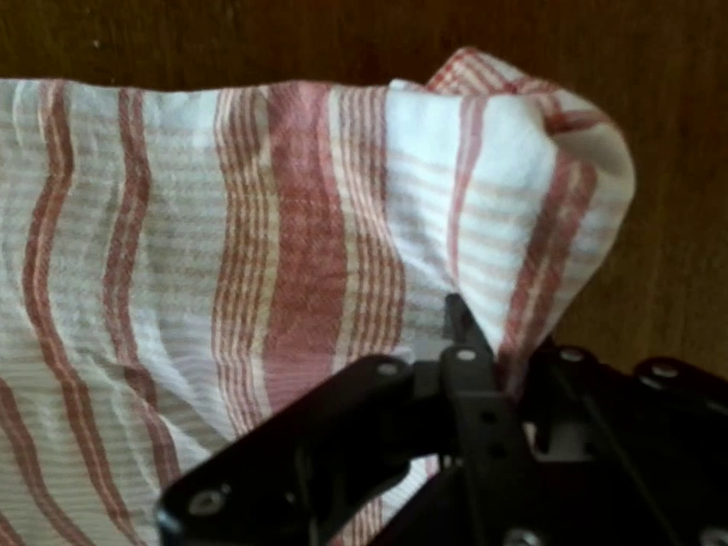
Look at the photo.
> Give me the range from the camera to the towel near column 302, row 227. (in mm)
175 millimetres
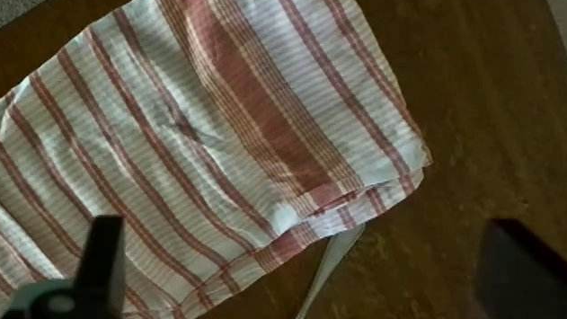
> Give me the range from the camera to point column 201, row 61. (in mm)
519 millimetres
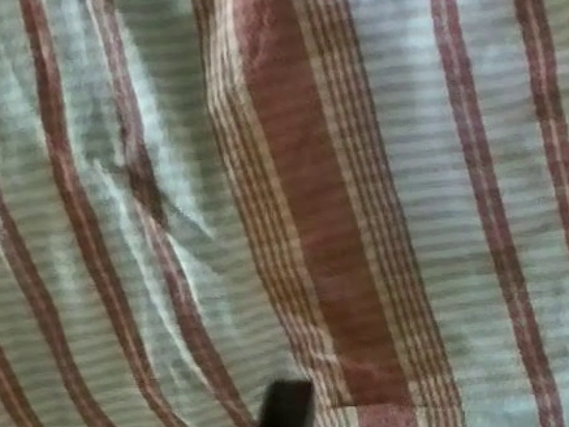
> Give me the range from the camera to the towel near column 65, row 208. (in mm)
365 millimetres
